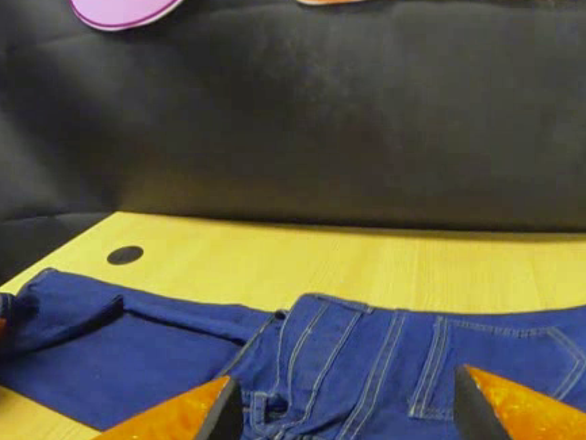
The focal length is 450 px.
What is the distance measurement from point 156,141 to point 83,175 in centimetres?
21.5

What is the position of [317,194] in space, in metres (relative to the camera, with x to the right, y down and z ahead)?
(0.034, -0.041, 0.616)

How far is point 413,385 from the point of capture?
295mm

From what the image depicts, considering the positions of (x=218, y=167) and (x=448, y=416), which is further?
(x=218, y=167)

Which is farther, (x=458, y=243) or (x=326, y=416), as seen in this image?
(x=458, y=243)

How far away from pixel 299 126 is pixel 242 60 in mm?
127

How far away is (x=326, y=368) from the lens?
0.324m

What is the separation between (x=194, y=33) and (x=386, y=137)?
0.308 meters

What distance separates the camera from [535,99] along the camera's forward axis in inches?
17.41

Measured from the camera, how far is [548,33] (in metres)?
0.396

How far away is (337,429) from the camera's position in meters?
0.273

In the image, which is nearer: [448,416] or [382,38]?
[448,416]

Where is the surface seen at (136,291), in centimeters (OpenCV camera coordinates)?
(-19.1, 9.9, 49.7)

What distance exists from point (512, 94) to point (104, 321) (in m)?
0.566

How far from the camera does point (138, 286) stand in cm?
57.0

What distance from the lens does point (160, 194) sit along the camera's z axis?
71.7 cm

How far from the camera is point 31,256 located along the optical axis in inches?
35.55
